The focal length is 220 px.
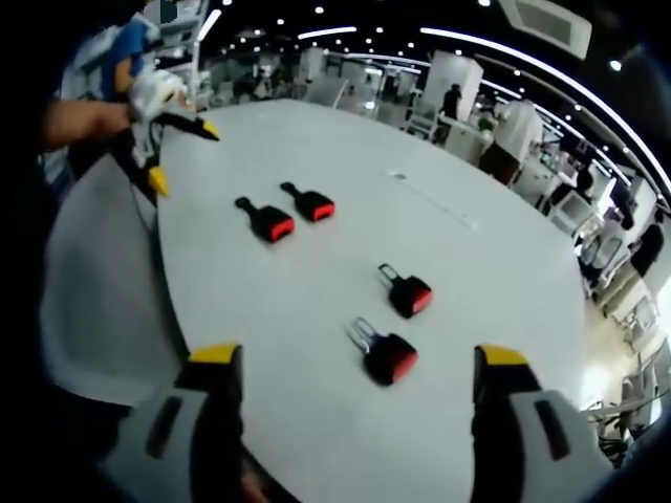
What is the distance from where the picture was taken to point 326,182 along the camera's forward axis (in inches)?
20.34

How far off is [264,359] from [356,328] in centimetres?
12.0

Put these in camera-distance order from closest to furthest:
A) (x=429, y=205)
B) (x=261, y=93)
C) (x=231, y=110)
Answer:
1. (x=429, y=205)
2. (x=231, y=110)
3. (x=261, y=93)

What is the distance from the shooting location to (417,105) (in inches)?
99.55

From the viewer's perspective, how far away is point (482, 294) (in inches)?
13.42

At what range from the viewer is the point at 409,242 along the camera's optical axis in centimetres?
40.6

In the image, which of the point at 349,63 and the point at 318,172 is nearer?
the point at 318,172

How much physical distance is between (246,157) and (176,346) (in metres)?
0.55

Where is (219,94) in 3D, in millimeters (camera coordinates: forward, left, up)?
(3256, 2673, 3406)

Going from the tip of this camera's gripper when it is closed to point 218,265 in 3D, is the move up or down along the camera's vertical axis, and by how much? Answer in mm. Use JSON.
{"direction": "up", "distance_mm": 44}

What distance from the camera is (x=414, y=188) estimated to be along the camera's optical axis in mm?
582

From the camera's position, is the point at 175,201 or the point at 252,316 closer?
the point at 252,316

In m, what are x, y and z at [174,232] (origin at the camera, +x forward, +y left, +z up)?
(0.326, 0.319, 0.041)

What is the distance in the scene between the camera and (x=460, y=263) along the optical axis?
0.39 metres

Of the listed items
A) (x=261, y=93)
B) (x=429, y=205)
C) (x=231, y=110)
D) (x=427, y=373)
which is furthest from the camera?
(x=261, y=93)

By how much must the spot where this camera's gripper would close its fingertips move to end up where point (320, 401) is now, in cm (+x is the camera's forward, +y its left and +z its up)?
(7.1, 3.0, -9.5)

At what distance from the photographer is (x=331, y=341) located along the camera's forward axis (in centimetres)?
25.1

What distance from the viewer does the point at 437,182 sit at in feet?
2.14

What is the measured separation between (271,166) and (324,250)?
346 millimetres

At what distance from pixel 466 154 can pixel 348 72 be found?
3.47m

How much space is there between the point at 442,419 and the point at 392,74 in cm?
564.2

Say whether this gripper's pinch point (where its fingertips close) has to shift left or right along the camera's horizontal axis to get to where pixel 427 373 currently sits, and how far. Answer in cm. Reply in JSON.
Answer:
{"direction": "right", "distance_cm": 9.9}

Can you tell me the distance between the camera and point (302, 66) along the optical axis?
3.63 m

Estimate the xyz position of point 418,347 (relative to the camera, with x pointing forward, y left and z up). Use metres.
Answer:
(0.259, -0.096, -0.122)

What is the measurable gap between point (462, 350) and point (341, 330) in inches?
6.95

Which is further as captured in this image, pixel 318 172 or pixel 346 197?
pixel 318 172

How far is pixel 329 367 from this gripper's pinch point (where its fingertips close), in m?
0.12
